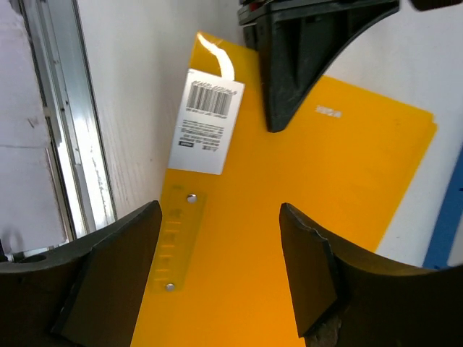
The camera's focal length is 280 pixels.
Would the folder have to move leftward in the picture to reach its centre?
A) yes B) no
A)
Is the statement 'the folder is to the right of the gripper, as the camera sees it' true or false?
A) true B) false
A)
